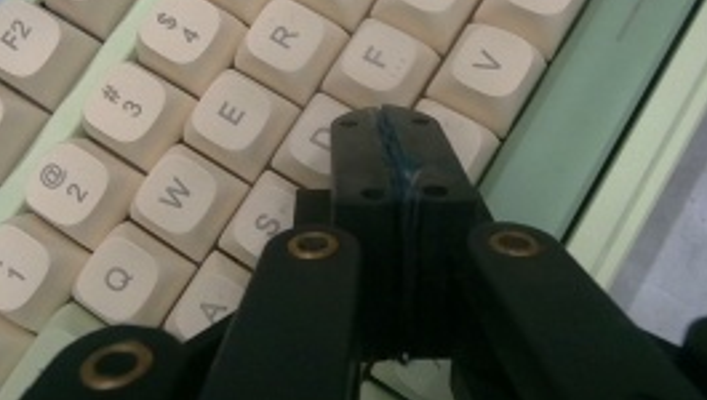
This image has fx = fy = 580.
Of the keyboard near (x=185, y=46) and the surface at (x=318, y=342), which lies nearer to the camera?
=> The surface at (x=318, y=342).
